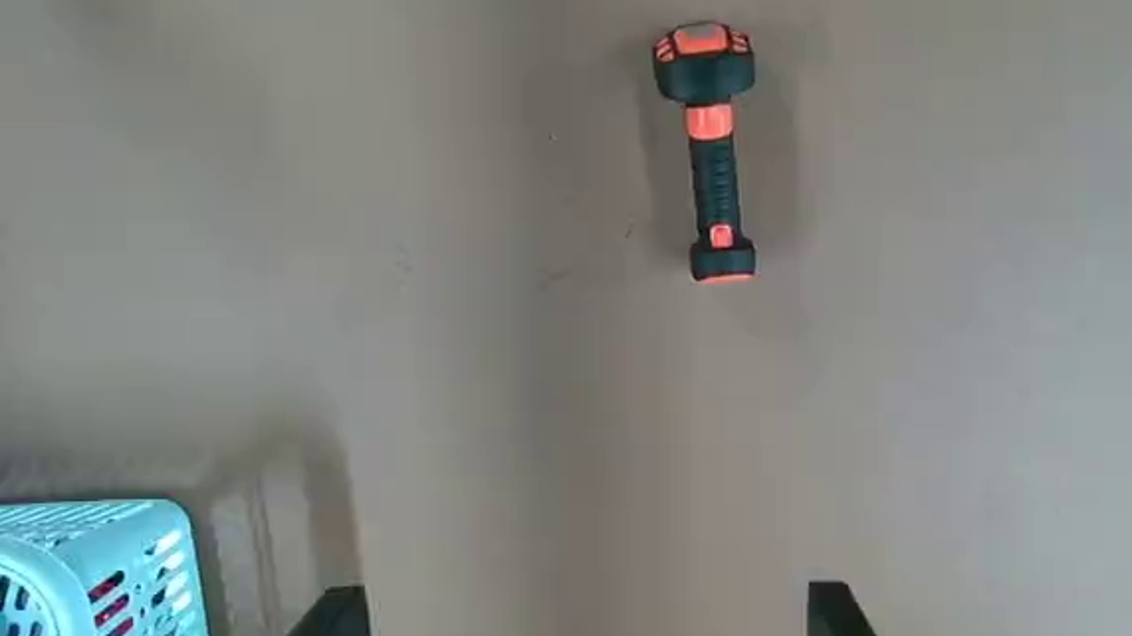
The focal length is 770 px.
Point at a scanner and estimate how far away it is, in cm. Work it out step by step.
Location: (720, 169)
Opposite edges: (698, 22), (730, 280)
Apparent size = sqrt((730 - 698)^2 + (280 - 22)^2) = 260 px
Real size: about 18.6 cm
Distance = focal length * real size / apparent size = 770 * 18.6 / 260 = 55.1 cm
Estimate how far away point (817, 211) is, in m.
0.607
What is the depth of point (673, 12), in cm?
58.9
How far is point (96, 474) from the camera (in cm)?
68.7
